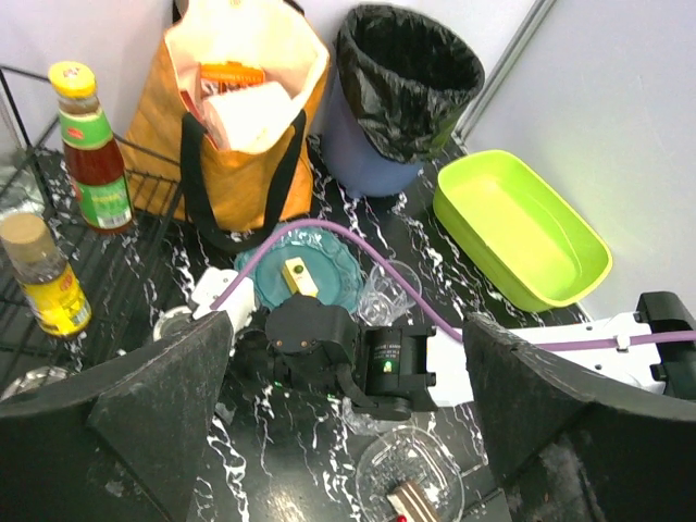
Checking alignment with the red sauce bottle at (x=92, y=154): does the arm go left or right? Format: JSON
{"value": "left"}
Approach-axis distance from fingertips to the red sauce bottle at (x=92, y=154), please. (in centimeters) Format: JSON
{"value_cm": 25.3}
